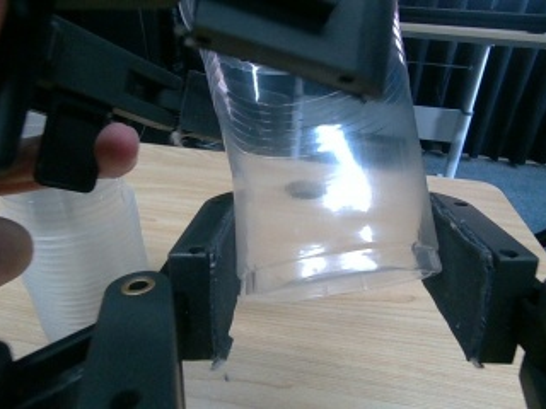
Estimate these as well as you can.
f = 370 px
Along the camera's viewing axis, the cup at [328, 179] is 7.8 cm out.
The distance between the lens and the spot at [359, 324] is 26.7 cm.
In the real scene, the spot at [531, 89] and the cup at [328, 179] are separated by 227.3 cm, point to point.
